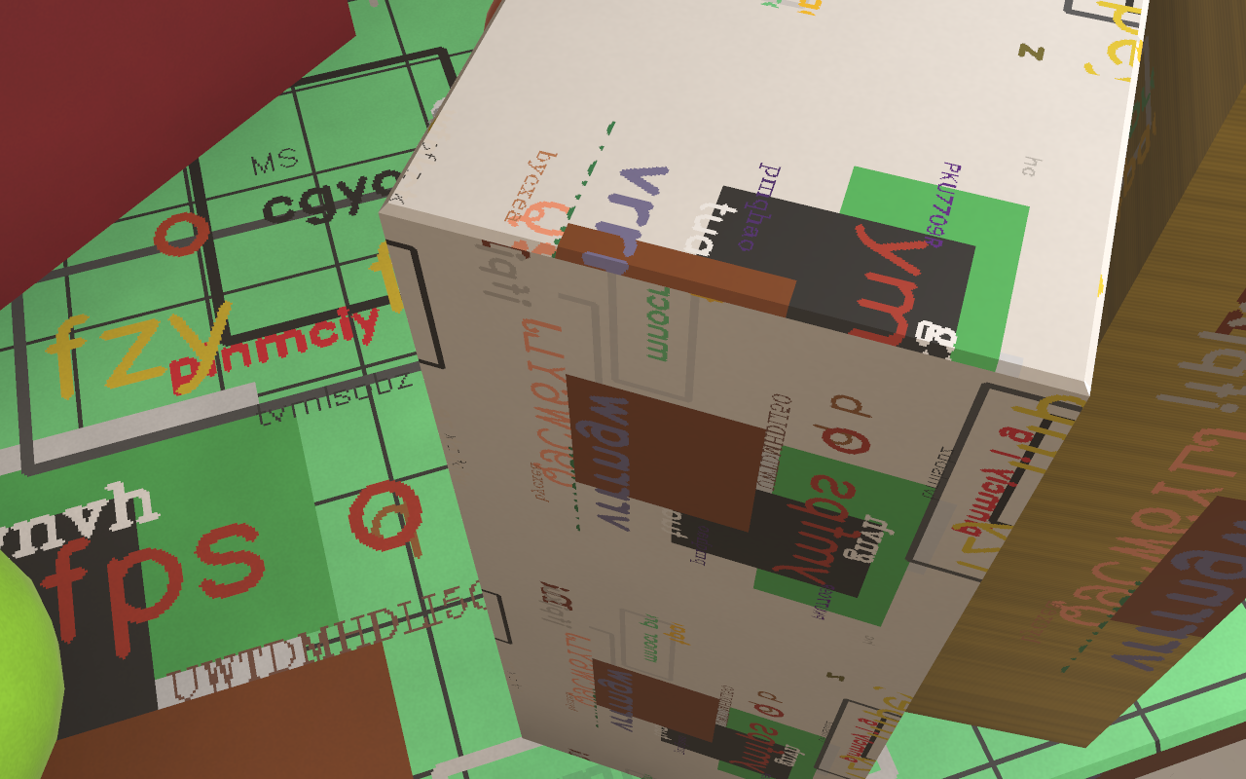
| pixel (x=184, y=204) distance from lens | 33.8 centimeters |
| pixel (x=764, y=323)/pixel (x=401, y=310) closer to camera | pixel (x=764, y=323) |
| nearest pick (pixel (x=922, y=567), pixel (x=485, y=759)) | pixel (x=922, y=567) |
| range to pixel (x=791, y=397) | 11.7 centimeters |
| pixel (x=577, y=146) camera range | 11.7 centimeters |
